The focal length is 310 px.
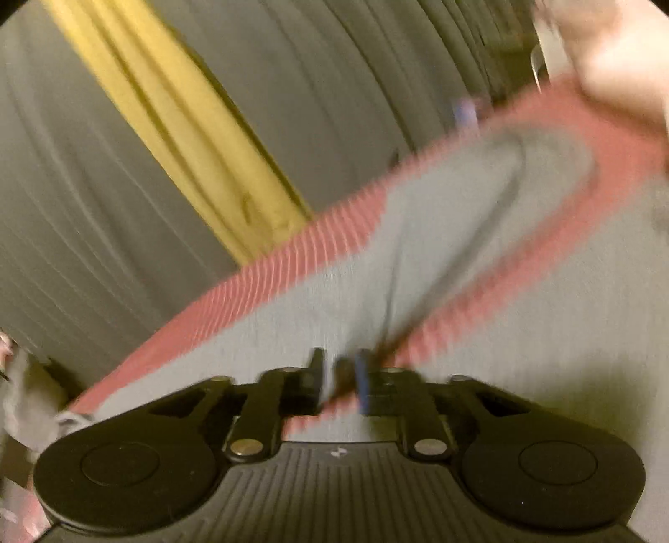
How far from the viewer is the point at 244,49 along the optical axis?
2.319 ft

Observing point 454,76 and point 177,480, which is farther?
point 454,76

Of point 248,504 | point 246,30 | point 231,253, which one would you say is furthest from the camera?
point 231,253

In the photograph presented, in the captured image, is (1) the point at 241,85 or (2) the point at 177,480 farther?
(1) the point at 241,85

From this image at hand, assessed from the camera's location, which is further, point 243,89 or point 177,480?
point 243,89

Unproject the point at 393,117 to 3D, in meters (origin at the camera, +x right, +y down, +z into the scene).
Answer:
(0.189, -0.570, 0.928)

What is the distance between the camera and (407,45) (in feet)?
2.637

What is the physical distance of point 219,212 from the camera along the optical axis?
935mm

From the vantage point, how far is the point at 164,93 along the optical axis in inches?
27.74

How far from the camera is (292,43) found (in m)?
0.730

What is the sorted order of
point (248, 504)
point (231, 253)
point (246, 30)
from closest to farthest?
1. point (248, 504)
2. point (246, 30)
3. point (231, 253)

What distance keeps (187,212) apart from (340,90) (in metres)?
0.643

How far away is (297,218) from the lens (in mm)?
1030

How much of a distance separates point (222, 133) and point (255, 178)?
0.181 m

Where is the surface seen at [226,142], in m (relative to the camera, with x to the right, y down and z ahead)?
(-0.337, -0.438, 0.833)

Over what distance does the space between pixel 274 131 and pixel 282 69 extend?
0.674ft

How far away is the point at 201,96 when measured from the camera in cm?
74.3

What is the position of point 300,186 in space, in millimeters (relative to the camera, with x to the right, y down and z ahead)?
(-123, -324, 977)

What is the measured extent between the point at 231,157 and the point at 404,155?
58.8 centimetres

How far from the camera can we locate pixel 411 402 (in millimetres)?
75

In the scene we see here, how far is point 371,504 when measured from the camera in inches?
1.69

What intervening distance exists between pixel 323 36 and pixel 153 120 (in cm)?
58.8

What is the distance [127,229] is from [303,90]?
78.4 cm
